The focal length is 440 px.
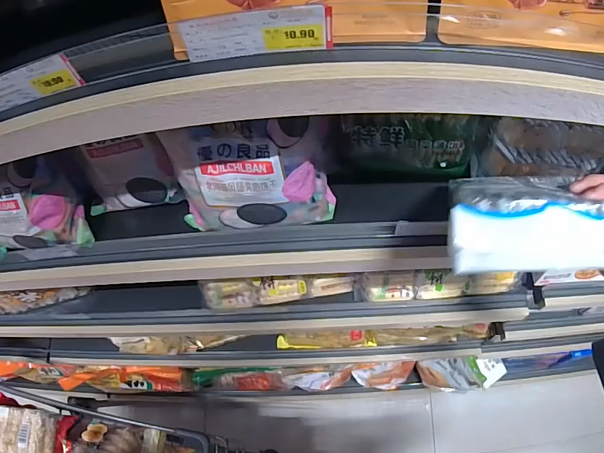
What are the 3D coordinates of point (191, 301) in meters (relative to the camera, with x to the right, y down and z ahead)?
(-0.196, 0.127, 0.756)

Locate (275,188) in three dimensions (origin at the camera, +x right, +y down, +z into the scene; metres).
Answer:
(-0.027, -0.038, 0.434)

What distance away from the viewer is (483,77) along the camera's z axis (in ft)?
0.833

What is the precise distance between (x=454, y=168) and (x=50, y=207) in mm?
506

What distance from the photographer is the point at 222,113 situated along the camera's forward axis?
288mm

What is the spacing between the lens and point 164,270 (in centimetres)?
58.5

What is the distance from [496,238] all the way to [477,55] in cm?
12.9

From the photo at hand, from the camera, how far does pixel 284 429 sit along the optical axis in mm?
1382

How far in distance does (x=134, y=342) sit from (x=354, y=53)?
0.887m

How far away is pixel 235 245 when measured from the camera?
0.531 m

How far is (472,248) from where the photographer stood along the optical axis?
0.293 m

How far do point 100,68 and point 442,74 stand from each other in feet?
0.787

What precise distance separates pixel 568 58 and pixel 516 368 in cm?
113.6

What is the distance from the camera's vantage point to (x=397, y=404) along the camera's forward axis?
1.381 m

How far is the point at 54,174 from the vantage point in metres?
0.468

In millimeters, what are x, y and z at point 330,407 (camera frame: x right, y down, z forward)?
(86, 600, 1384)

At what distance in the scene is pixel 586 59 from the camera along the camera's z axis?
0.258m
